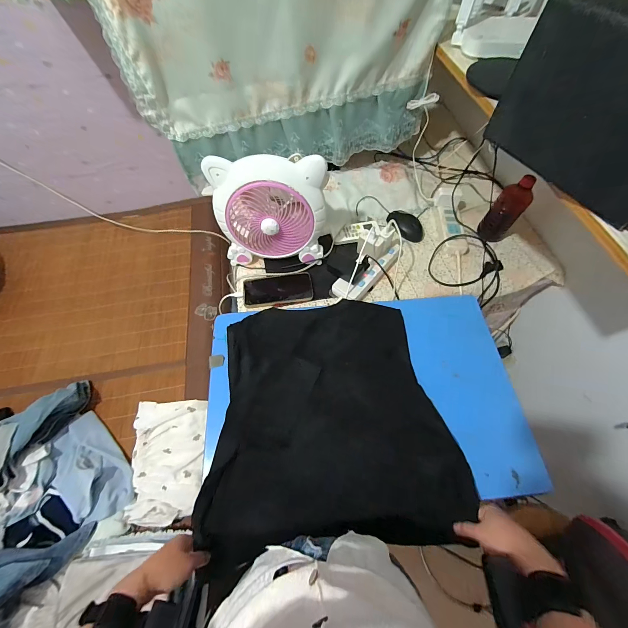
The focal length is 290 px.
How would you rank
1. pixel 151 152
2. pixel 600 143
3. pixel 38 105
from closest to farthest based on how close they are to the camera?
pixel 600 143, pixel 38 105, pixel 151 152

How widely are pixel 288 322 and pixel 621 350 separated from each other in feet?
2.341

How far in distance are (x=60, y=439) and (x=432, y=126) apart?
4.987ft

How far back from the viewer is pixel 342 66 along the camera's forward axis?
63.7 cm

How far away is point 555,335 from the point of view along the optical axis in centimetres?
78.0

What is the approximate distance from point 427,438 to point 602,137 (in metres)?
0.500

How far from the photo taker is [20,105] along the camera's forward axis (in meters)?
0.903

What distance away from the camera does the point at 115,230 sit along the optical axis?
1231 millimetres

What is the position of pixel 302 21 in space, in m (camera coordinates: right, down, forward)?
(-0.021, -0.562, 0.565)

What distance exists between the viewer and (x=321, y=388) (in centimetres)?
58.1

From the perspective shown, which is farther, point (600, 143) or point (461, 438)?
point (461, 438)

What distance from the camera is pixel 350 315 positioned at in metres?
0.642

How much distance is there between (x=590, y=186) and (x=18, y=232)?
72.09 inches

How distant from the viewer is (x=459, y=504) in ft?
1.549

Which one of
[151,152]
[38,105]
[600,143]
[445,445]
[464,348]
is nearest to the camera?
[600,143]

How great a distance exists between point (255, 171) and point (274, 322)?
0.983ft

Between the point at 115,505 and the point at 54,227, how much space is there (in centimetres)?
120.9

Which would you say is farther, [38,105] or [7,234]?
[7,234]

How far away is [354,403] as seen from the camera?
573 mm

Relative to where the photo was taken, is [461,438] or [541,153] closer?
[541,153]

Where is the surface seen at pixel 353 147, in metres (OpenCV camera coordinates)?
(0.107, -0.450, 0.798)

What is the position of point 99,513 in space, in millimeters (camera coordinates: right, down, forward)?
(-515, 481, 709)

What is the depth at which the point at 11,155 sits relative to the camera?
95.9 cm
